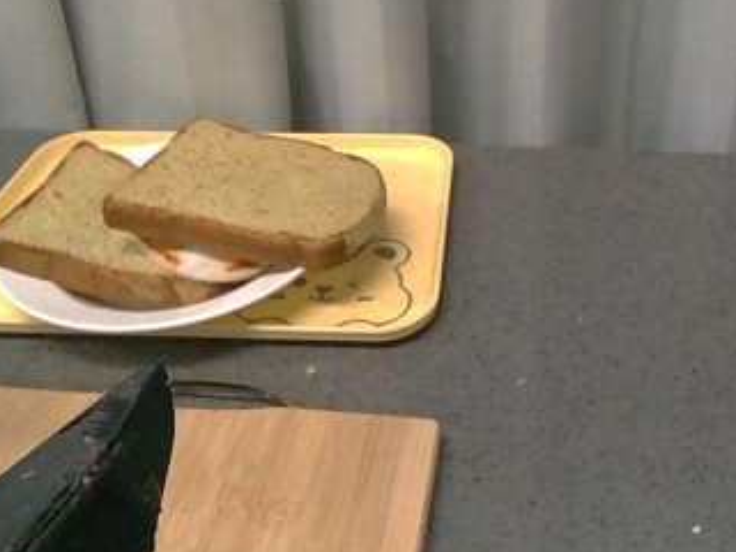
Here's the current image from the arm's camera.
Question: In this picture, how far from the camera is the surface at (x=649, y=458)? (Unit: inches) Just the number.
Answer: 17.3

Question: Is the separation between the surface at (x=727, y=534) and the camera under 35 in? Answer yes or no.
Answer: yes

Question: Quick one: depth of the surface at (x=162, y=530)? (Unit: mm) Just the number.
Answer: 404

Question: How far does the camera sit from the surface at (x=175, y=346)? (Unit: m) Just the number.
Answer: 0.537

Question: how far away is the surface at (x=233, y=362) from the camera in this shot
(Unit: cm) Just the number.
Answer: 52.2

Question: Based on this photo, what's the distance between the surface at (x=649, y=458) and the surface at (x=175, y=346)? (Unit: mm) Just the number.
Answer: 266

